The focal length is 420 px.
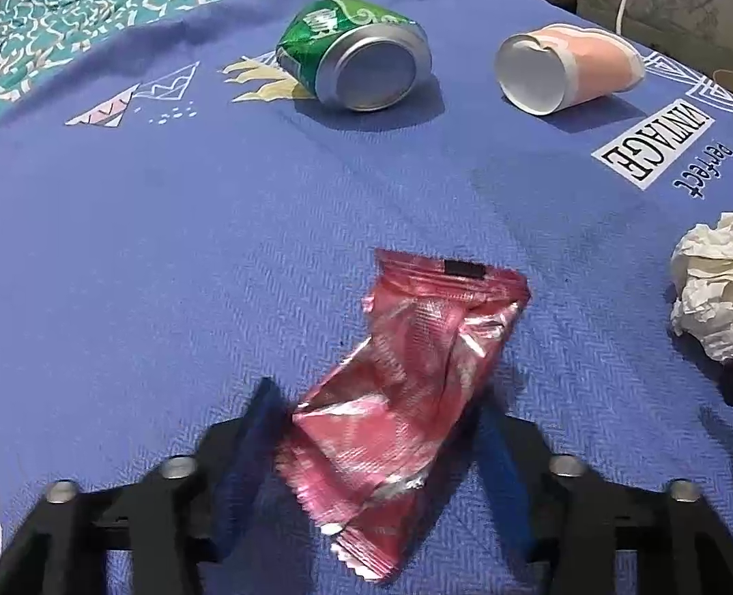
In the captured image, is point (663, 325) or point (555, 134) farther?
point (555, 134)

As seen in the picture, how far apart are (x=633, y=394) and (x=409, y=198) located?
0.398 ft

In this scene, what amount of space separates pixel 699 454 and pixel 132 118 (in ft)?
1.294

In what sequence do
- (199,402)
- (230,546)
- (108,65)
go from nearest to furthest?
(230,546), (199,402), (108,65)

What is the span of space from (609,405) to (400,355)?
7.6 centimetres

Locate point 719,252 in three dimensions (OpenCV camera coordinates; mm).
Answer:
(129, -16, 112)

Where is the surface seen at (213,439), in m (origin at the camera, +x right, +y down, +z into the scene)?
(-0.035, 0.033, 0.089)

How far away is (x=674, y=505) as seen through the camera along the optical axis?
0.058 m

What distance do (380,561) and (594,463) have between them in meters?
0.071

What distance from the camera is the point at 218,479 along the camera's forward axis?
75 mm

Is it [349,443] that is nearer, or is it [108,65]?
[349,443]

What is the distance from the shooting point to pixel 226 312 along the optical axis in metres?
0.151

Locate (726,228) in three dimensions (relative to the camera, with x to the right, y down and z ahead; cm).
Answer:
(14.4, -2.7, 12.0)

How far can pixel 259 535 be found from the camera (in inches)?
4.10

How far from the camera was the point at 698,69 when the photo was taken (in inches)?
15.84

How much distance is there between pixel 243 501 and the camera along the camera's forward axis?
3.27 inches

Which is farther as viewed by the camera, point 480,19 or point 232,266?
point 480,19

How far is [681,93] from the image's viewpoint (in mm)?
250

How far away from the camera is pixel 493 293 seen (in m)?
0.108

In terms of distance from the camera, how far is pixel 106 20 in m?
0.657

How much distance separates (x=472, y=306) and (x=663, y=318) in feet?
0.311

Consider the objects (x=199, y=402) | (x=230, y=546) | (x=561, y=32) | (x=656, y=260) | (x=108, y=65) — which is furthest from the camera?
(x=108, y=65)

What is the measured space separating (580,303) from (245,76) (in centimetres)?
28.6
